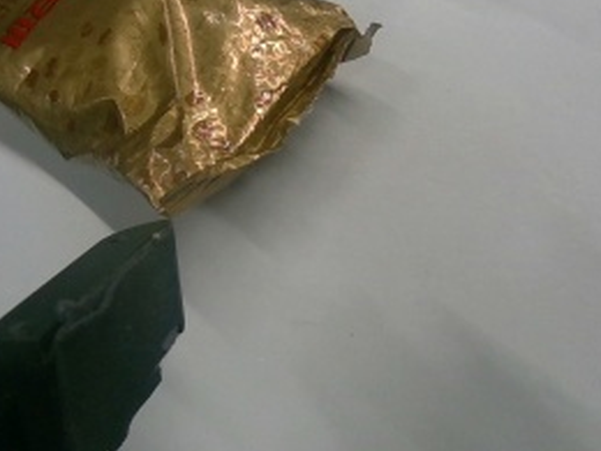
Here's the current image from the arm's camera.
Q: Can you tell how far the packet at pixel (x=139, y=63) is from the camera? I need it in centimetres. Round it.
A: 14cm
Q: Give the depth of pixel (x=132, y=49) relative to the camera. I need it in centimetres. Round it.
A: 14cm
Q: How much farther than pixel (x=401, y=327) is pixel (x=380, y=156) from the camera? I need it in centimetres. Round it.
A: 3cm
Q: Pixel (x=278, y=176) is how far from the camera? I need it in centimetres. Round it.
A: 16cm
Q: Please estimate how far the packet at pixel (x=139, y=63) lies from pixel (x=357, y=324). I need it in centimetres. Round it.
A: 9cm
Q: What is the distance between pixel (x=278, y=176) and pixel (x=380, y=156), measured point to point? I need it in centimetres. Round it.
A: 3cm
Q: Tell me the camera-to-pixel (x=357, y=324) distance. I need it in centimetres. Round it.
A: 14cm
